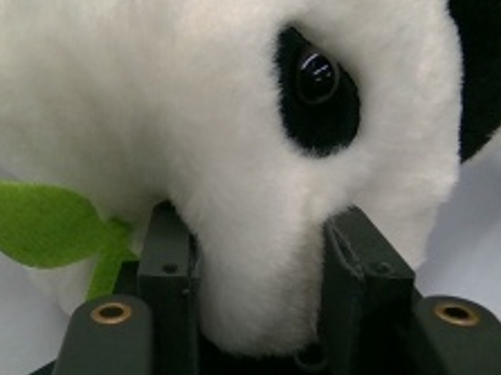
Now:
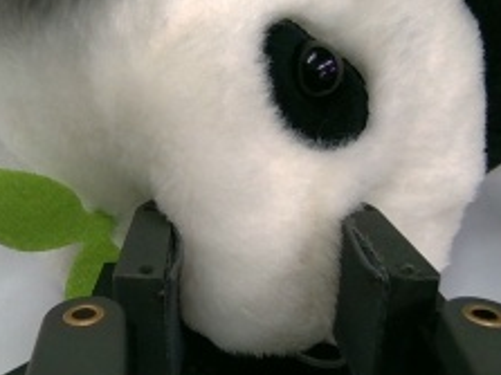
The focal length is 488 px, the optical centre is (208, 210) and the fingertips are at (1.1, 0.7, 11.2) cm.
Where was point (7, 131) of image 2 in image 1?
[3, 151]
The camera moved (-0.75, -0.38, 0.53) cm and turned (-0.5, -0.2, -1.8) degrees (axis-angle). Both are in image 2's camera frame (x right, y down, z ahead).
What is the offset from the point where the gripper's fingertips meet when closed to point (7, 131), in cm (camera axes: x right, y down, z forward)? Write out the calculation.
Match in image 1: (3, 151)
Lens distortion: small
With the camera's turn undone = (3, 151) rotated by (0.5, 0.2, 1.8) degrees = (7, 140)
Shift in y = 140 − 131 = 9 px, too small to triangulate
Depth by eye ≈ 10.3 cm
Right of the camera = (x − centre x) × depth / focal length = (7 − 208) × 10.3 / 488 = -4.2 cm
Down from the camera = (y − centre y) × depth / focal length = (131 − 210) × 10.3 / 488 = -1.7 cm
Offset = (right, down, depth) − fingertips = (-4.2, -1.7, 10.3) − (1.1, 0.7, 11.2) = (-5.3, -2.4, -0.9) cm
If I closed now, would that point be between the fingertips? no
